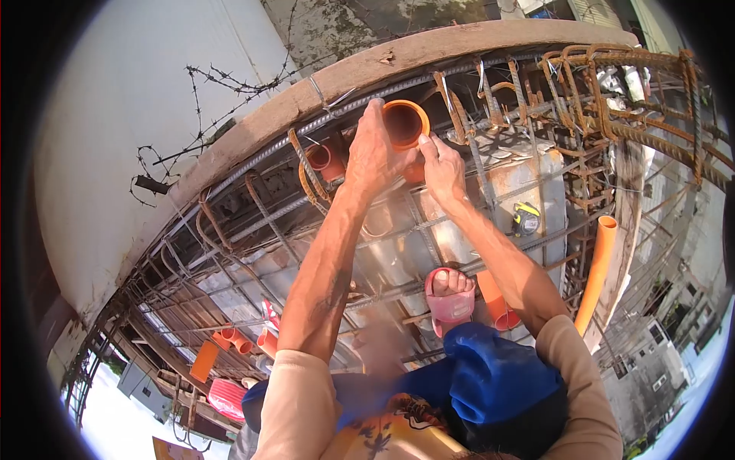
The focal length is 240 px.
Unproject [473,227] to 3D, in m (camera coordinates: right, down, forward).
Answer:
(0.127, -0.009, 0.313)

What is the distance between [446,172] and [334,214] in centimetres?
16.8

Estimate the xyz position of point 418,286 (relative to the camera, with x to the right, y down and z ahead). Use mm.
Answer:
(77, 112, 487)

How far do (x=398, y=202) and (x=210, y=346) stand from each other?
1.016 meters

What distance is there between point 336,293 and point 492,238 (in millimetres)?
218

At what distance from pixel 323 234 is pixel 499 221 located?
35.0 cm

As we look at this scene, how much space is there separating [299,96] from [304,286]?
0.847ft

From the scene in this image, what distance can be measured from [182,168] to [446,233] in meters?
1.070

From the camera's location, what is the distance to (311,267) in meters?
0.278

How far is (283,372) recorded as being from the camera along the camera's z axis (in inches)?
7.97

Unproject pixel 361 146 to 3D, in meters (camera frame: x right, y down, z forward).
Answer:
(-0.029, -0.121, 0.311)

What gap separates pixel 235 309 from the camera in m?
0.618

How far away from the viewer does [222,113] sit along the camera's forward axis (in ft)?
5.021

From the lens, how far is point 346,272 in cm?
29.9

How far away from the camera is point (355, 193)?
1.048 feet

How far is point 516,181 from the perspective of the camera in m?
0.399

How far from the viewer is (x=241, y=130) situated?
302 mm

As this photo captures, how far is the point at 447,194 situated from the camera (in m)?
0.324
